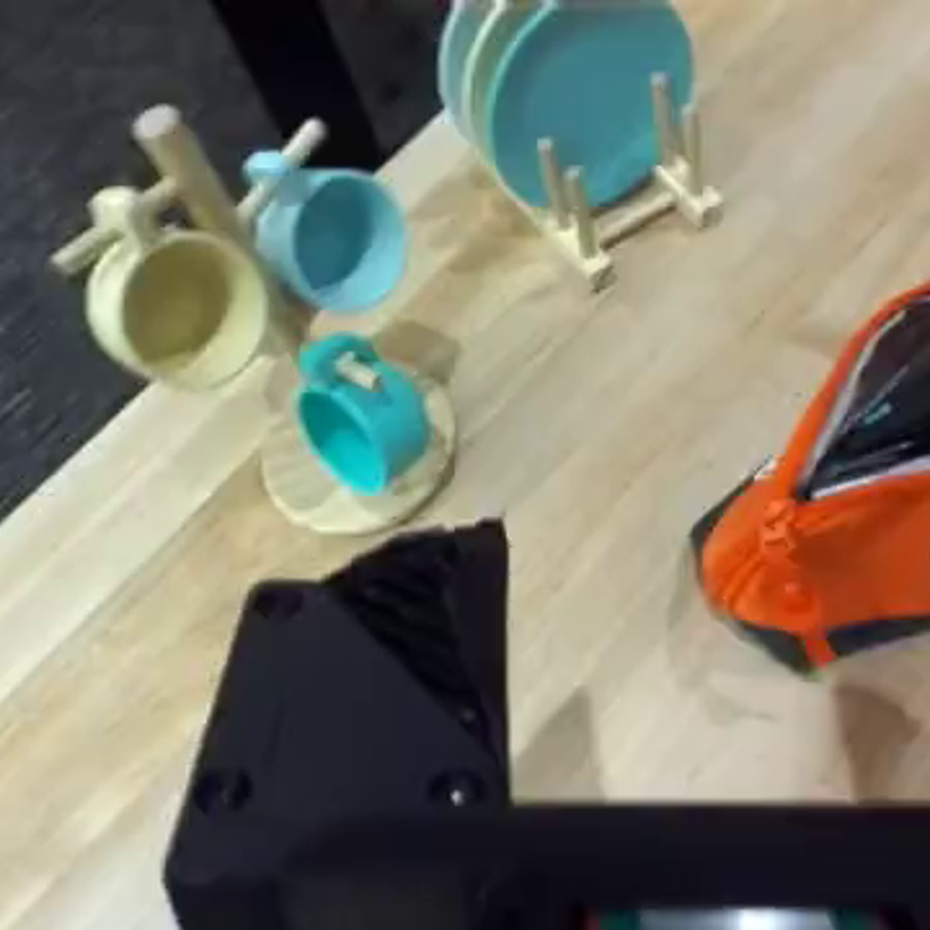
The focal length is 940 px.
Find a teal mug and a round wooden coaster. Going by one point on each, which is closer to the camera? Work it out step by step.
Teal mug: at (365, 422), depth ≈ 38.4 cm
Round wooden coaster: at (313, 499), depth ≈ 46.4 cm
Comparison: 38.4 < 46.4
Answer: teal mug
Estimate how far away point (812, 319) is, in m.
0.47
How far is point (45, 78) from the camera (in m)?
2.23
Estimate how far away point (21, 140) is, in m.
2.13
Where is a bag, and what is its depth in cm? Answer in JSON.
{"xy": [812, 543], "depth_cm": 32.8}
